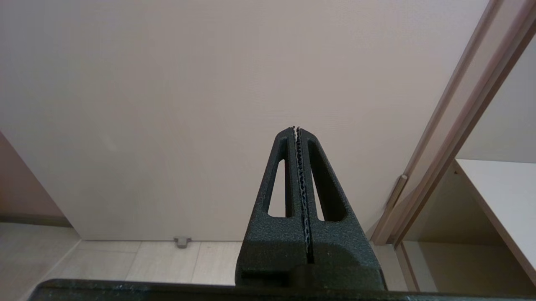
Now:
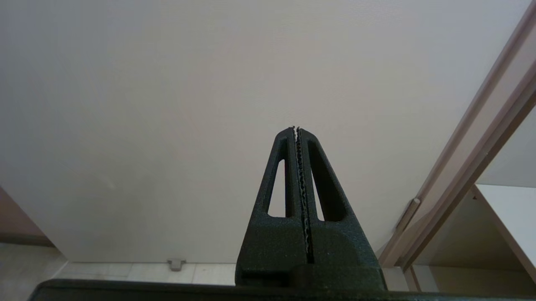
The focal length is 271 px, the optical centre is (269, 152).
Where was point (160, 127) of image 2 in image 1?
[171, 106]
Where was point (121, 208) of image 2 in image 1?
[133, 185]
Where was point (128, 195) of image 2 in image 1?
[140, 172]
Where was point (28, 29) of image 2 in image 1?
[60, 16]
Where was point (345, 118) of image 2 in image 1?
[337, 97]
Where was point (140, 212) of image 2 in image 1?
[150, 189]
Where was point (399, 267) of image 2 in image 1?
[391, 245]
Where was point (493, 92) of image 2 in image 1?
[466, 72]
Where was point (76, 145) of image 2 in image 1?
[95, 123]
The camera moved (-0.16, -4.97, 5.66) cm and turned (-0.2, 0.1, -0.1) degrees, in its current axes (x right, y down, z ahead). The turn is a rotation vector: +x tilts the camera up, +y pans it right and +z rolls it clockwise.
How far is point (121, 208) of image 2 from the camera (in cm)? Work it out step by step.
Same point in image 1: (133, 185)
Lens distortion: small
Corrected for the turn = (133, 185) rotated by (0.2, -0.1, 0.1) degrees = (132, 184)
Shift in y = 184 - 208 = -24 px
Pixels from centre = 184 - 152 = 32 px
Depth = (focal length * move down - pixels from centre * move ahead) / shift = (271 * (-4.97) - 32 * 5.66) / (-24) = (-1346.87 - 181.12) / (-24) = -1527.99 / (-24) = 63.7 cm
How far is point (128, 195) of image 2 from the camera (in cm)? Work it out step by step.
Same point in image 1: (140, 172)
Lens distortion: small
Corrected for the turn = (140, 172) rotated by (0.2, -0.1, 0.1) degrees = (139, 171)
Shift in y = 171 - 195 = -24 px
Pixels from centre = 171 - 152 = 19 px
Depth = (focal length * move down - pixels from centre * move ahead) / shift = (271 * (-4.97) - 19 * 5.66) / (-24) = (-1346.87 - 107.54) / (-24) = -1454.41 / (-24) = 60.6 cm
